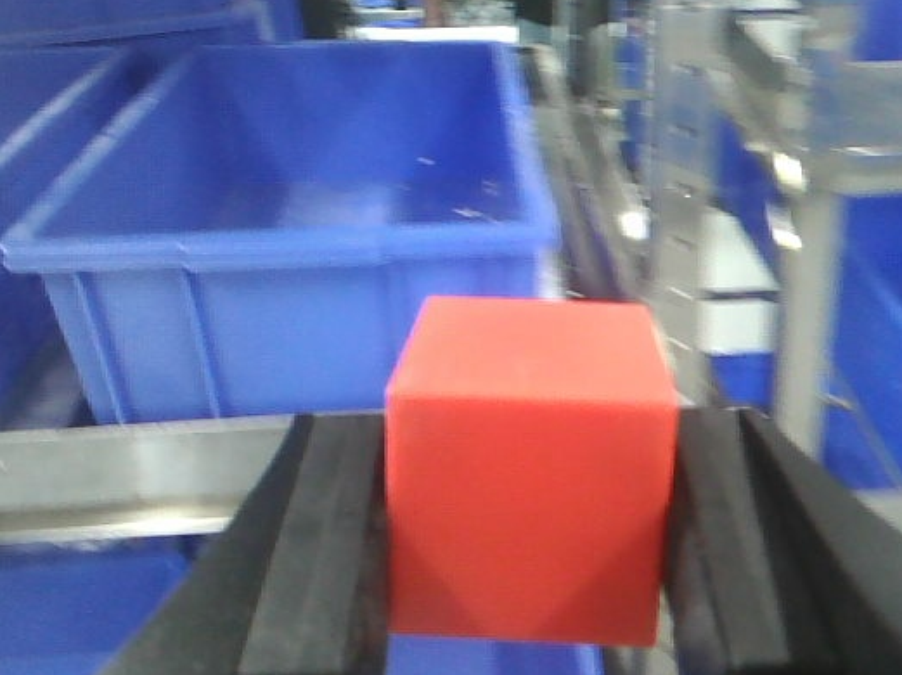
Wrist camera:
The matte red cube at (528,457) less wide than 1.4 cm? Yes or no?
No

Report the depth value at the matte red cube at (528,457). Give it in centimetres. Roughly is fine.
10

